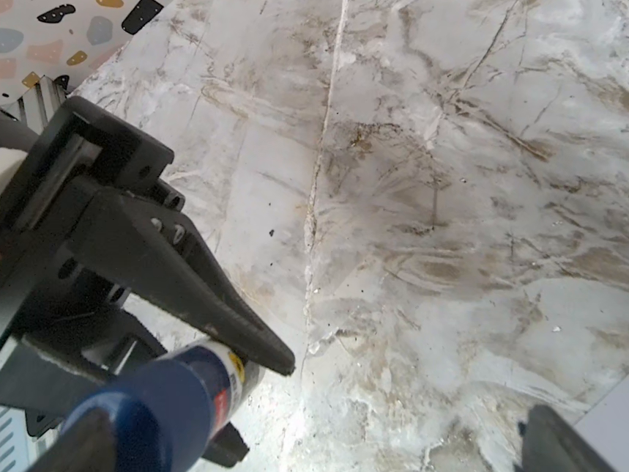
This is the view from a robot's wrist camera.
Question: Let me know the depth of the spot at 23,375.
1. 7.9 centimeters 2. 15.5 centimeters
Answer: 2.

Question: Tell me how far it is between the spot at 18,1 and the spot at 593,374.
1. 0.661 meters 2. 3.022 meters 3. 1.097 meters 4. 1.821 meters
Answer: 1.

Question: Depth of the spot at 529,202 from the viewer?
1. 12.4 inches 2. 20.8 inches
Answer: 1.

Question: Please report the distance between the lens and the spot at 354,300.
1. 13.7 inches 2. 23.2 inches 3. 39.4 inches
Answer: 1.

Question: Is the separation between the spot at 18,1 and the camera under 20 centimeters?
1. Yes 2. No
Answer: 2.

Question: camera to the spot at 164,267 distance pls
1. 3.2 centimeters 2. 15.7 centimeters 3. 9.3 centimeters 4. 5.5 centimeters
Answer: 2.

